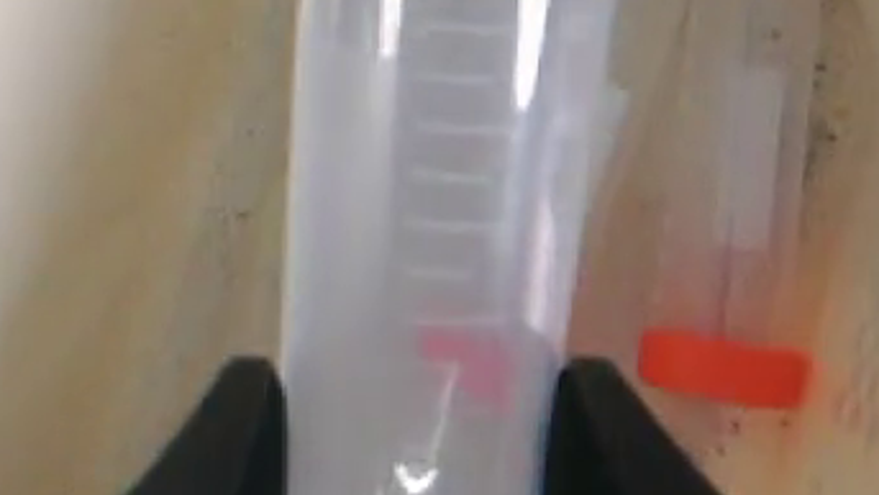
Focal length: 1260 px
sideways offset the blue-capped tube at (457,124) vs gripper
Tell me briefly. -> Roughly 3 mm right for the blue-capped tube at (457,124).
Does pointing the jaws straight at the blue-capped tube at (457,124) require an upward or a downward shift in the gripper camera image? Tell me briefly. -> Go up.
